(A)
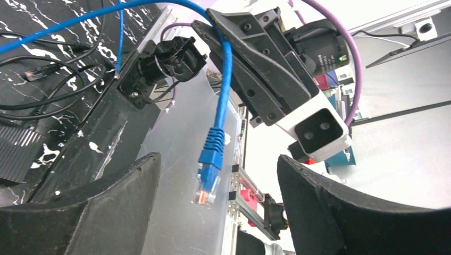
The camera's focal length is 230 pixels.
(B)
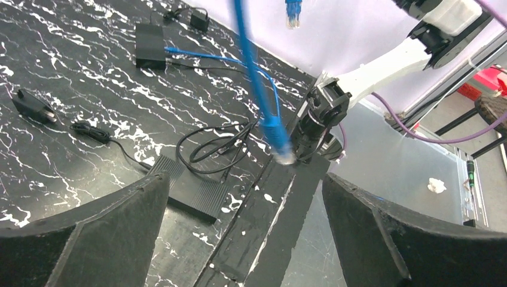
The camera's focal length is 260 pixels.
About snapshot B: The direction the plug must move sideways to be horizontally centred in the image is right.
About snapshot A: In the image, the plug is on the left.
